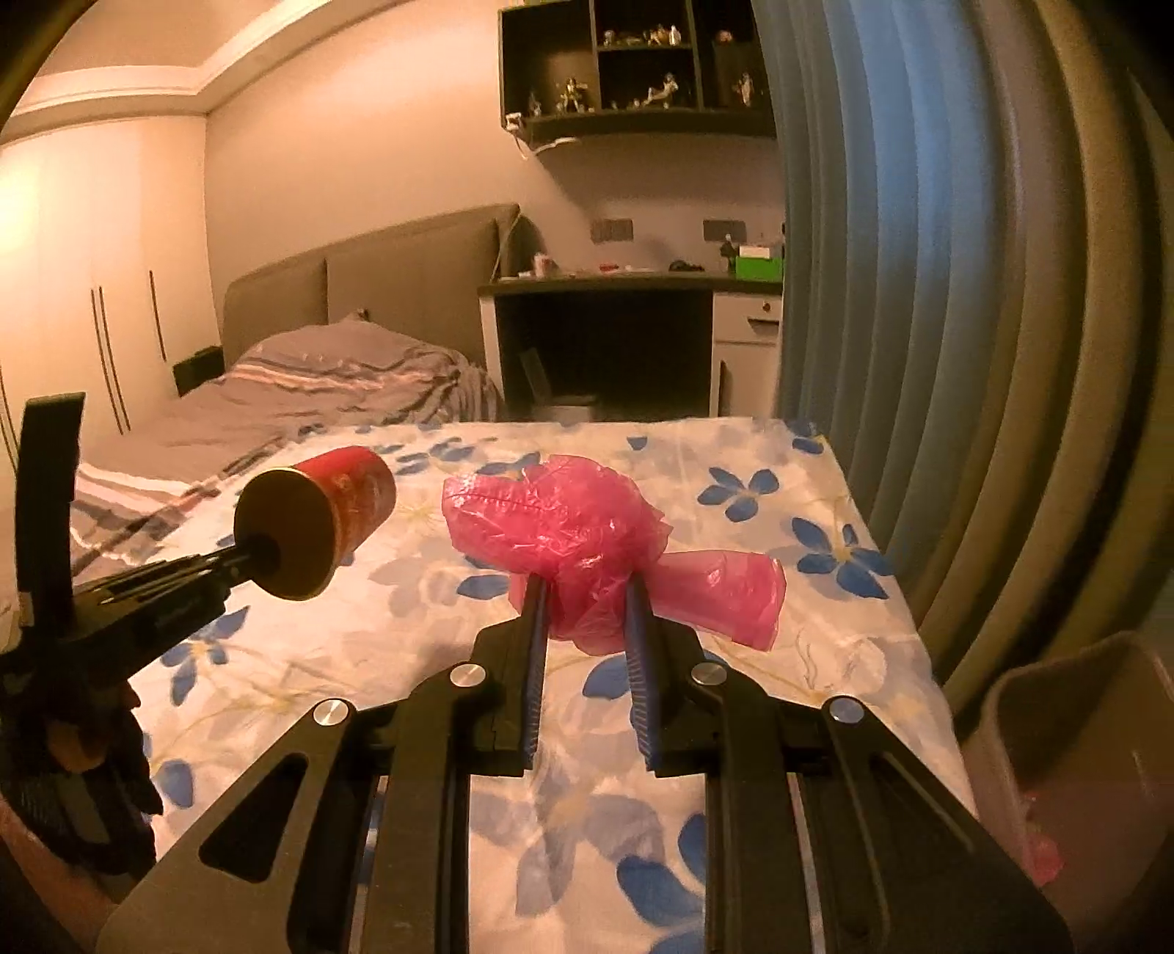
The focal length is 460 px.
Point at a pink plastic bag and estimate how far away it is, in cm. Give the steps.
Position in the image: (577, 525)
Edges: (565, 639), (644, 500)
Apparent size = sqrt((644 - 565)^2 + (639 - 500)^2) = 160 px
Actual size ≈ 4.7 cm
Distance from the camera = focal length * actual size / apparent size = 460 * 4.7 / 160 = 13.5 cm
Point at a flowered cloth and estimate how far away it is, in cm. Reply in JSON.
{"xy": [585, 853], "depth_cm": 16.0}
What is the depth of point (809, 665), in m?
0.249
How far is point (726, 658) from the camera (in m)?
0.265
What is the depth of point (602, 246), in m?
1.722
